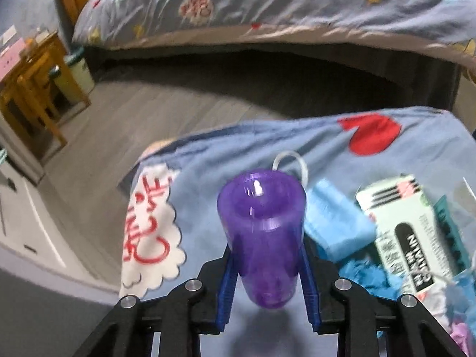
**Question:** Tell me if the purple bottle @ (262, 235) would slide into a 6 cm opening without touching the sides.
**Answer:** yep

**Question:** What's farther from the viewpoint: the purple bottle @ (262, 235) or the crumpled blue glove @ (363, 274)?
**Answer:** the crumpled blue glove

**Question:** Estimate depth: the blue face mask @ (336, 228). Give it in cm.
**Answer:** 16.6 cm

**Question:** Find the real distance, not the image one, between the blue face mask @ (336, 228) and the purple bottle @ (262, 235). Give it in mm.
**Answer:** 107 mm

